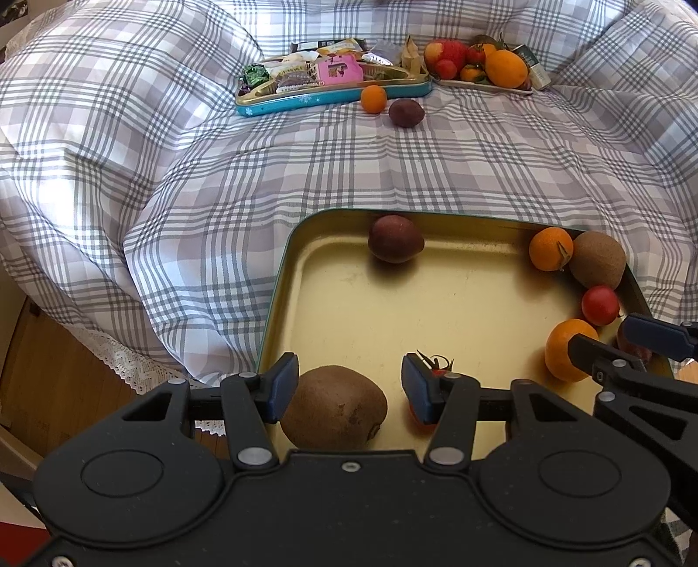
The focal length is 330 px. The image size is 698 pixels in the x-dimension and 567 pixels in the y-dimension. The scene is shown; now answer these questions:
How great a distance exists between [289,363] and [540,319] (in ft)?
0.664

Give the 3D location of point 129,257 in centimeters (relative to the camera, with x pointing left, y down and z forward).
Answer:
(24.0, -2.9, 28.8)

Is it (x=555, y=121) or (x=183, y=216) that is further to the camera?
(x=555, y=121)

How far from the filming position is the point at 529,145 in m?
0.329

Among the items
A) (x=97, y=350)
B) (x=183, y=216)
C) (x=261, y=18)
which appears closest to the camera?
(x=183, y=216)

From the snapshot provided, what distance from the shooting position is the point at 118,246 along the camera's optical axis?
32.1 centimetres

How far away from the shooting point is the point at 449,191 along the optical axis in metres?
0.285

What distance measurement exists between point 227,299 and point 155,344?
0.189 m

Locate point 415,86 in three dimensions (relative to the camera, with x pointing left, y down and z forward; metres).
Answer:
(-0.088, -0.282, 0.394)

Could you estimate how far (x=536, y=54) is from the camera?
1.437ft

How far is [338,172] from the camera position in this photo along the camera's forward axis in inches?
12.39

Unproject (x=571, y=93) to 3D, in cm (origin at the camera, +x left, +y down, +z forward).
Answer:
(-38.3, -33.7, 39.9)

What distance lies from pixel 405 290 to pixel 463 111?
11.73 inches

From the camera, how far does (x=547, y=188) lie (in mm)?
286

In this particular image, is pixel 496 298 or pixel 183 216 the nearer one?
pixel 496 298

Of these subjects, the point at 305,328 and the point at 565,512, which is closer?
the point at 565,512

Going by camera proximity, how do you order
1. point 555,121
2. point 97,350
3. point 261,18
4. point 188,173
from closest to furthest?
point 188,173 → point 555,121 → point 97,350 → point 261,18

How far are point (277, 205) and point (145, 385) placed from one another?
324 mm

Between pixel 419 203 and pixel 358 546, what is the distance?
0.272m

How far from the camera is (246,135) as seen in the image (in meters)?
0.381

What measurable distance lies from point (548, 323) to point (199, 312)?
30.6cm

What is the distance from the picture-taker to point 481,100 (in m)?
0.404

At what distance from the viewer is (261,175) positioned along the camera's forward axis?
1.069 ft
